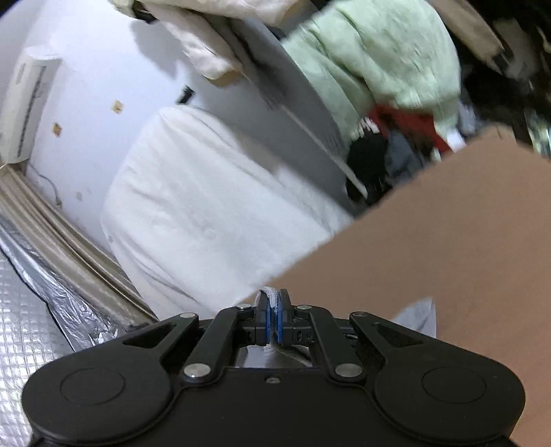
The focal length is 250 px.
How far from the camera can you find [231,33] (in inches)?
20.90

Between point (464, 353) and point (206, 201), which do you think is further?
point (206, 201)

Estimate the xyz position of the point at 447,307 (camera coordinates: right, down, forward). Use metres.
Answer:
(0.196, 0.078, 0.226)

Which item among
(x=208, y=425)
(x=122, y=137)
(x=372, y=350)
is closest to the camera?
(x=208, y=425)

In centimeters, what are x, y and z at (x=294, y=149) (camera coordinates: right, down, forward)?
(9.4, -31.8, 90.9)

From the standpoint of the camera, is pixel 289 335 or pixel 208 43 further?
pixel 208 43

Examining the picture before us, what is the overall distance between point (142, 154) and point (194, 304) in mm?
524

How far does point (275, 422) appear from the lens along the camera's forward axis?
4.1 cm

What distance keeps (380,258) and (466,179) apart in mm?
190

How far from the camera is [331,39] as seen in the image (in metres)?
0.629

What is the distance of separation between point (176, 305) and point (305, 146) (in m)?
0.733

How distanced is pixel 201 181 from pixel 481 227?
70.6 cm

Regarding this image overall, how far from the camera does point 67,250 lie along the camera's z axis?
1160 millimetres

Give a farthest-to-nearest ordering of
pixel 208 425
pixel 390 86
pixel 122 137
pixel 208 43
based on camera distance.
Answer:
pixel 122 137 → pixel 390 86 → pixel 208 43 → pixel 208 425

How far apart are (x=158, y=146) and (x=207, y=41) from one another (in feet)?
1.245

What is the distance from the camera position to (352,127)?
79.7cm

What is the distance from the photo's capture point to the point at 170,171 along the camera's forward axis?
0.740 metres

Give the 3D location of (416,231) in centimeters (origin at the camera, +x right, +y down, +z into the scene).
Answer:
(21.7, -0.6, 33.8)

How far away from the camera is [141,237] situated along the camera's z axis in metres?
0.765

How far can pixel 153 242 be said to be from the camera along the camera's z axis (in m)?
0.767

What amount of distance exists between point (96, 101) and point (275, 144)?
3.012ft

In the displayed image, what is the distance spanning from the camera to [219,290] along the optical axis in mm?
794
